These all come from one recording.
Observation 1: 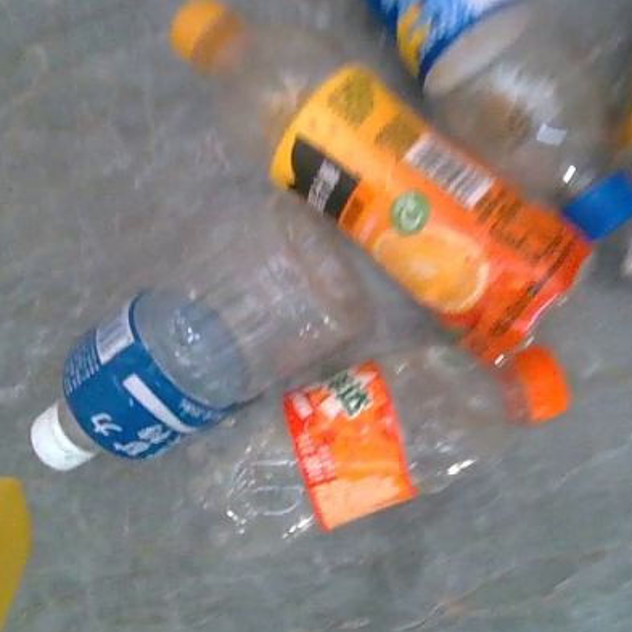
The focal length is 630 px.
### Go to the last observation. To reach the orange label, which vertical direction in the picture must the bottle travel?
down

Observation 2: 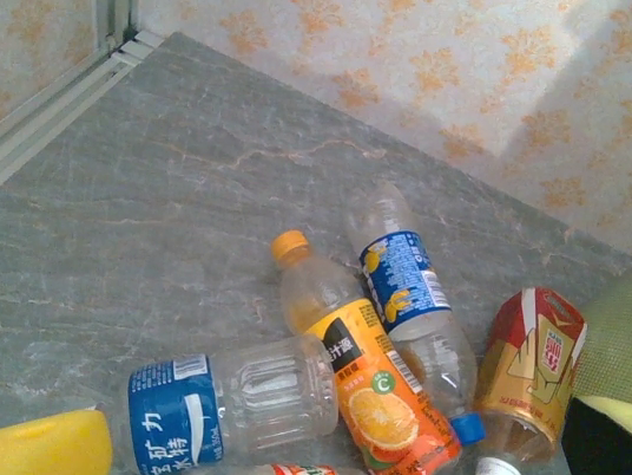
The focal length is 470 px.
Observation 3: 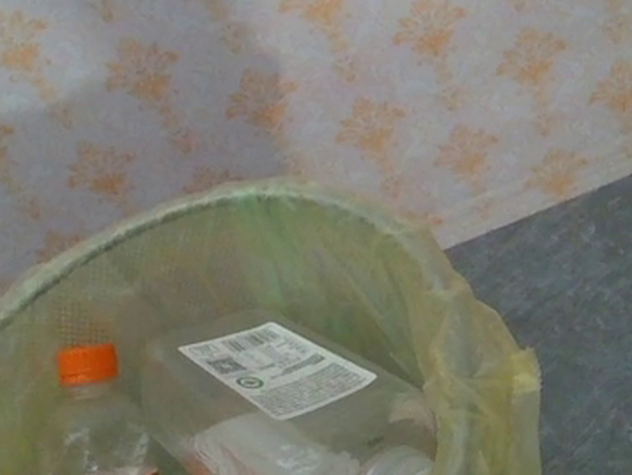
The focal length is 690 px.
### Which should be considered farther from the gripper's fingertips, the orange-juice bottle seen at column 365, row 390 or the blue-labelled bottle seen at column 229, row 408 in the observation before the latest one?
the orange-juice bottle

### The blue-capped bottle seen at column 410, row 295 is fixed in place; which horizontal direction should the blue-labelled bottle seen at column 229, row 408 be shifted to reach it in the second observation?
right

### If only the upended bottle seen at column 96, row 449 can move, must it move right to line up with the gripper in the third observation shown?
yes

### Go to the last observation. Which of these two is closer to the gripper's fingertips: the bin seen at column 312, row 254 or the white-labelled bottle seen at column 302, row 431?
the white-labelled bottle

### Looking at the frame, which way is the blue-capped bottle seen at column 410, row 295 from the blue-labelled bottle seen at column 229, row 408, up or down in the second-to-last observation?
up

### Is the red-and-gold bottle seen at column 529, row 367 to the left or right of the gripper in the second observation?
right

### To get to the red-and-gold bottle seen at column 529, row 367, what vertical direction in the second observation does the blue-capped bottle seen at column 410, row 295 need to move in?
down

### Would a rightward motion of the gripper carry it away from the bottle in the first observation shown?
yes

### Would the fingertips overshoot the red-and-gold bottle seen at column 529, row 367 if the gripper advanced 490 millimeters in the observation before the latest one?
yes

